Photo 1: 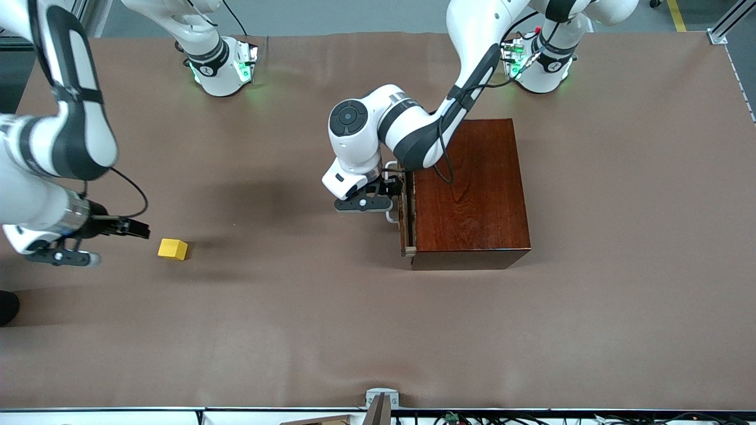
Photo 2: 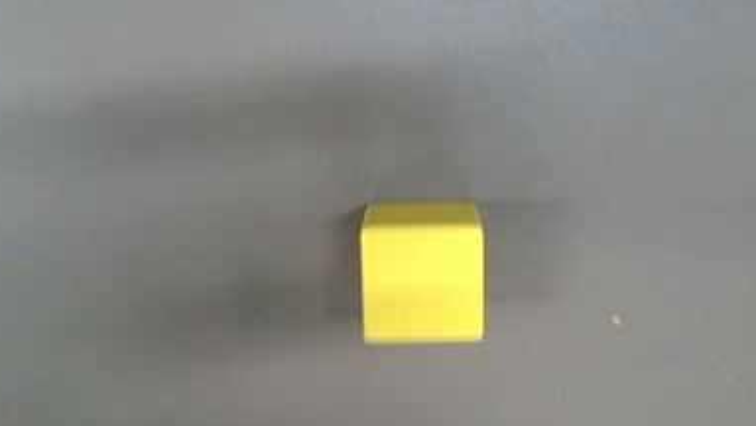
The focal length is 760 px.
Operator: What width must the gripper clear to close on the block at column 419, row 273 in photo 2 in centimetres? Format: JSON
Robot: {"result_cm": 5.0}
